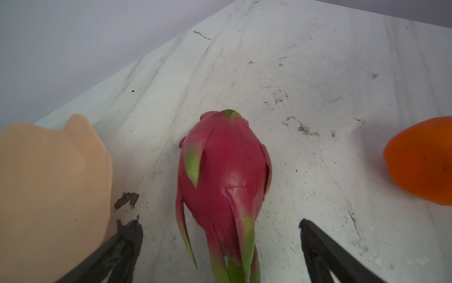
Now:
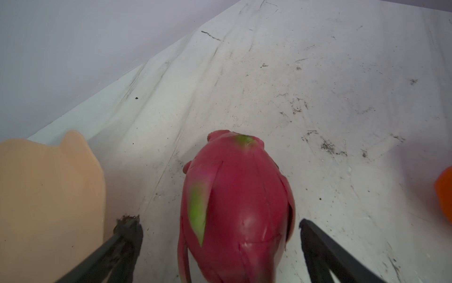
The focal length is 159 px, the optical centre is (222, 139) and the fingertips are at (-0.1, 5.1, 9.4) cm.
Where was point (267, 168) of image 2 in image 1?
[248, 136]
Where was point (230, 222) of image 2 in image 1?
[218, 172]
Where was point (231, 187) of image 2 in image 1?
[219, 147]
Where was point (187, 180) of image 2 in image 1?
[183, 146]
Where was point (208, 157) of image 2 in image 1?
[201, 129]
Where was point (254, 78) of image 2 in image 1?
[242, 73]
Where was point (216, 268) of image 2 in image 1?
[208, 212]
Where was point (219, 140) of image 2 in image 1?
[210, 116]
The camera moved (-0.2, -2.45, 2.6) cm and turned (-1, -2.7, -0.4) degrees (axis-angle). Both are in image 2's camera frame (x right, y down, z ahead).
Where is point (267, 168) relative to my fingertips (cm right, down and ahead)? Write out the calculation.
Match in image 1: (248, 136)
Lens distortion: small, but non-square pixels can throw off triangulation
Estimated depth ~ 11.3 cm
Right of the camera ~ 3.2 cm
Down from the camera ~ 1.9 cm
From the fingertips = (right, down, depth) - fingertips = (3.2, 1.9, 11.3) - (-0.1, 5.1, 9.4) = (3.3, -3.2, 1.9) cm
If I closed now, would that point be between the fingertips? no
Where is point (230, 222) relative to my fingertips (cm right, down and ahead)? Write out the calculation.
Match in image 1: (218, 172)
Lens distortion: small
Corrected for the turn = (218, 172) rotated by (1, 2.7, 0.4) degrees = (225, 169)
Shift in y = 169 - 222 = -53 px
Pixels from centre = 169 - 139 = 30 px
Depth = (focal length * move down - pixels from centre * move ahead) / shift = (159 * (-2.45) - 30 * 2.6) / (-53) = (-389.55 - 78) / (-53) = -467.55 / (-53) = 8.8 cm
Right of the camera ~ 0.5 cm
Down from the camera ~ 4.3 cm
From the fingertips = (right, down, depth) - fingertips = (0.5, 4.3, 8.8) - (-0.1, 5.1, 9.4) = (0.6, -0.8, -0.6) cm
If I closed now, would that point be between the fingertips? yes
